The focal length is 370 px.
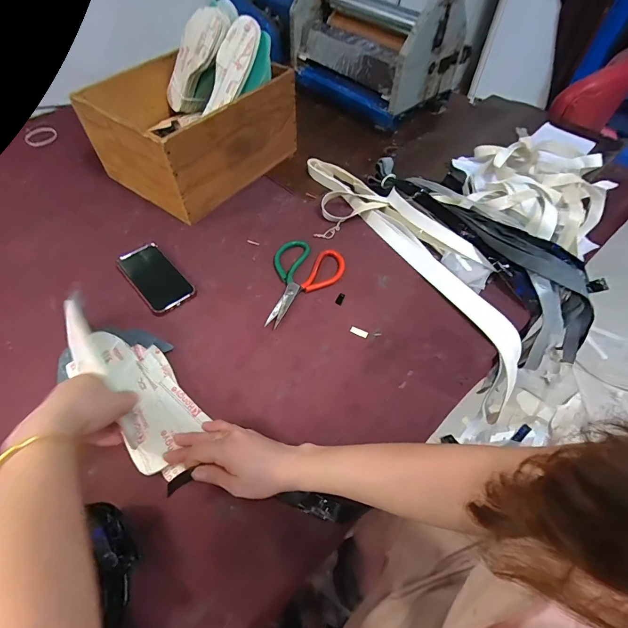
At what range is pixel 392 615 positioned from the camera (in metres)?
0.467

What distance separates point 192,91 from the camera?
74.5 cm

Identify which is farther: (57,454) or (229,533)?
(229,533)

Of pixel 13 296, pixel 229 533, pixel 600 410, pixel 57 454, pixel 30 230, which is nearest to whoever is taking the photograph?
pixel 57 454

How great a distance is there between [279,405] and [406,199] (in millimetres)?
438

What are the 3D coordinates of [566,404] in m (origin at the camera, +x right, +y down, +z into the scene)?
(0.845, 0.302, 1.225)

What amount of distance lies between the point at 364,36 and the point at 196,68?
1.425ft

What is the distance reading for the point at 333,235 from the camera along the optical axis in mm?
694

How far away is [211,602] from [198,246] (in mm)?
512

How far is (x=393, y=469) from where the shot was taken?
14.30 inches

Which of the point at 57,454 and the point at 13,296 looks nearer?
the point at 57,454

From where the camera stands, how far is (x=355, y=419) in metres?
0.496

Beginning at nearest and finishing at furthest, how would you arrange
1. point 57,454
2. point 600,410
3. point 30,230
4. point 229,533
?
point 57,454 < point 229,533 < point 30,230 < point 600,410

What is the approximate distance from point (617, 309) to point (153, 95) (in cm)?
178.9

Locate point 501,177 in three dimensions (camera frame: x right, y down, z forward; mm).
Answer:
(394, -287, 769)

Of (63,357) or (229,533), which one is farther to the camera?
(63,357)

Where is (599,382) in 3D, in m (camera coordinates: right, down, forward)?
(0.982, 0.234, 1.255)

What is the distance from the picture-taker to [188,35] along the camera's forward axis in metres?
0.680

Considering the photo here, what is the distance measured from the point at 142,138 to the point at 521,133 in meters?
0.876

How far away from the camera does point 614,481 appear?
7.52 inches

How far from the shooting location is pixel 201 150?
626 millimetres

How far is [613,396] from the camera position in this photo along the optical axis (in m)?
1.220

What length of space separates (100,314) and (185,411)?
0.227 metres
